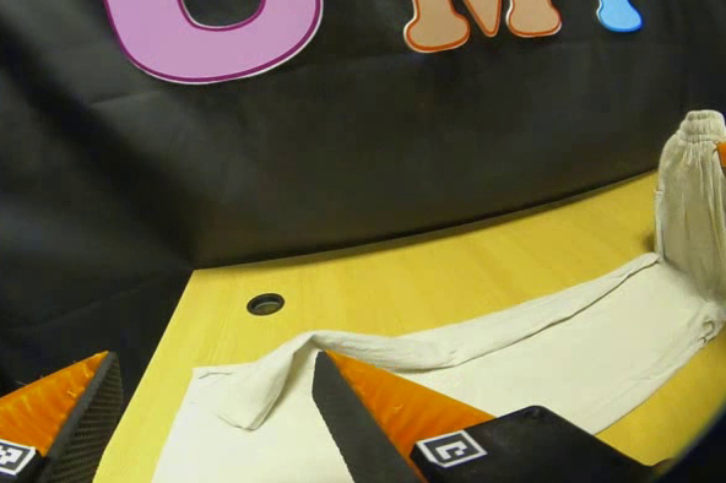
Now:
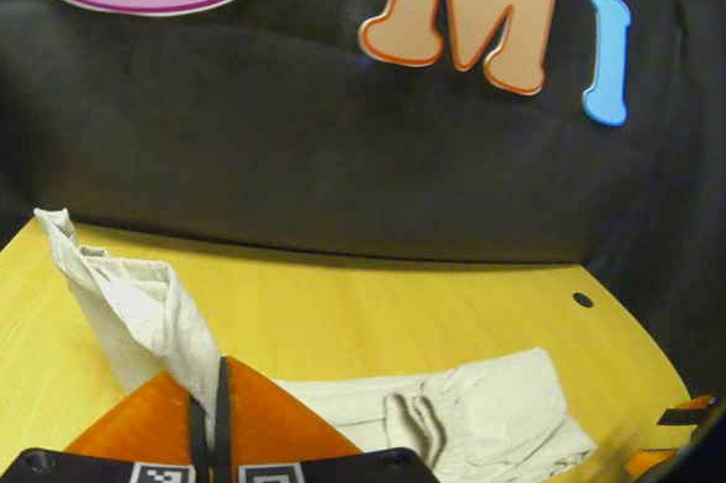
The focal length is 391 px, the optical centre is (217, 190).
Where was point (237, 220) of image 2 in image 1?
[373, 219]
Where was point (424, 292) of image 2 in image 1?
[545, 232]
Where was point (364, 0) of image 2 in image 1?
[396, 10]
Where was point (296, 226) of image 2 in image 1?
[421, 210]
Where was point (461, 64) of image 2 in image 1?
[489, 31]
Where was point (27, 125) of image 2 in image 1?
[177, 190]
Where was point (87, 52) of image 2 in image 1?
[208, 117]
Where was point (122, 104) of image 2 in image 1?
[251, 151]
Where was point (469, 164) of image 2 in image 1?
[533, 112]
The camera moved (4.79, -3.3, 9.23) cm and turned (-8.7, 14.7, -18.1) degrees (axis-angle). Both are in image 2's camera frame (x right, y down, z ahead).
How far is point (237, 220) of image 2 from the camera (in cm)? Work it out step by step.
Match in image 1: (373, 219)
Lens distortion: too large to triangulate
Depth ≈ 50.5 cm
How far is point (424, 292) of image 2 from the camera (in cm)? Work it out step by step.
Match in image 1: (545, 232)
Lens distortion: too large to triangulate
Depth ≈ 49.7 cm
